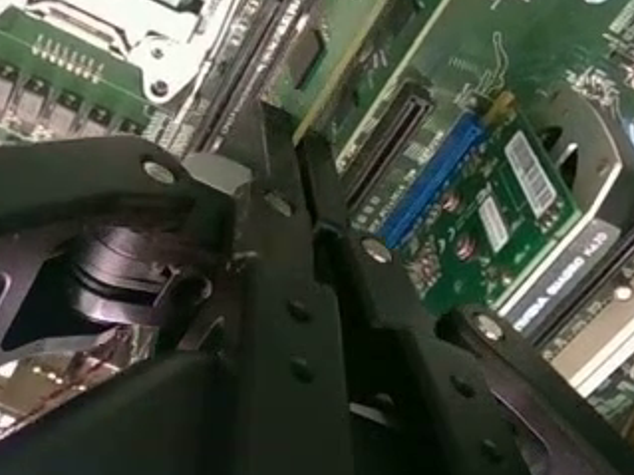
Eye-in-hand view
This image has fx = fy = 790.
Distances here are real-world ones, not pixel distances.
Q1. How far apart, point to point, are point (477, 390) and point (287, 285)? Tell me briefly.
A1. My estimate is 2.7 cm.

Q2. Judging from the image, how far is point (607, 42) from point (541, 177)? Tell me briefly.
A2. Straight line: 6.0 cm.

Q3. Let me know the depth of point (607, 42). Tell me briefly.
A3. Roughly 22.6 cm.

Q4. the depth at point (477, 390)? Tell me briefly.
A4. 10.0 cm from the camera.

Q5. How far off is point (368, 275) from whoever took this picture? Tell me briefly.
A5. 12.9 cm from the camera.

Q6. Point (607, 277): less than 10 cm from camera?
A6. no

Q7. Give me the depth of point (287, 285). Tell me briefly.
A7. Estimated at 10.2 cm.

